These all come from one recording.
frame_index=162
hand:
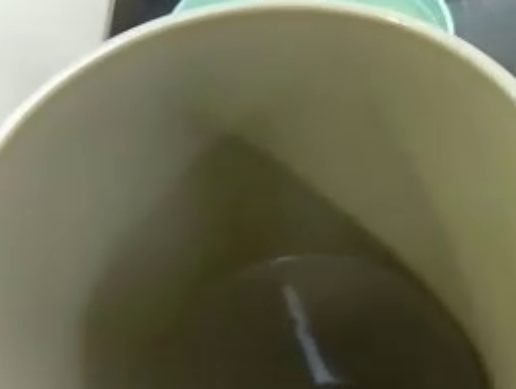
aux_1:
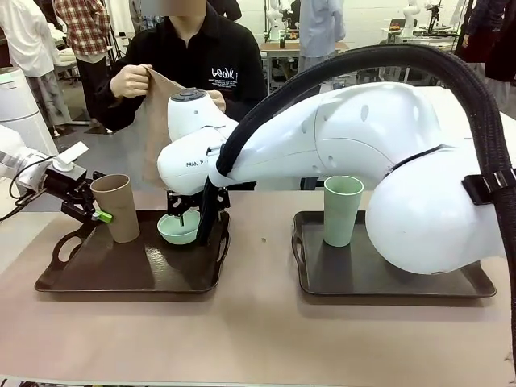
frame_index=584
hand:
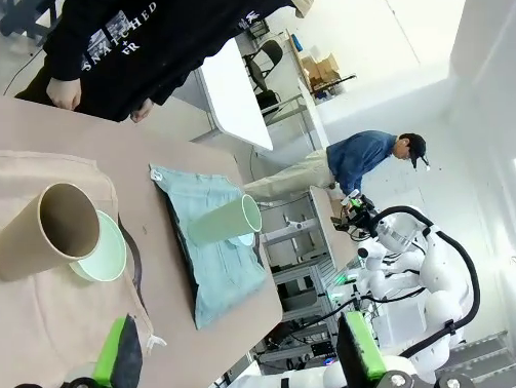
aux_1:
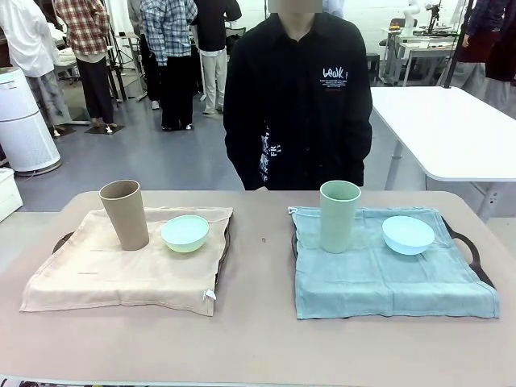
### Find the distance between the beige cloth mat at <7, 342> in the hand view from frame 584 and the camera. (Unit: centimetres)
That's 36.7 cm.

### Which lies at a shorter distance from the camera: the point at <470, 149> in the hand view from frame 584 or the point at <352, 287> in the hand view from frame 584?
The point at <352, 287> in the hand view from frame 584 is closer.

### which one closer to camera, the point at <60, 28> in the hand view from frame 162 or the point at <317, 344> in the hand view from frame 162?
The point at <317, 344> in the hand view from frame 162 is in front.

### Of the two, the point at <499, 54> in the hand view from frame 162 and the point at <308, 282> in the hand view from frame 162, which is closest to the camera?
That's the point at <308, 282> in the hand view from frame 162.

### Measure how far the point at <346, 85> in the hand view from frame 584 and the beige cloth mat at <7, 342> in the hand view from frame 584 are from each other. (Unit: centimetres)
Around 449.6 cm.

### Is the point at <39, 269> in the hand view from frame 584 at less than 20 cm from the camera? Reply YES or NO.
NO

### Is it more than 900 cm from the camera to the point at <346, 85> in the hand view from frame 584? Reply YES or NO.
NO

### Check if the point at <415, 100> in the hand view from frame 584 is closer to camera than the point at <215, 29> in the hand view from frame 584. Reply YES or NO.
NO

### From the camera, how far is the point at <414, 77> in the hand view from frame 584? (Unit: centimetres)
Somewhere near 375.3 cm.

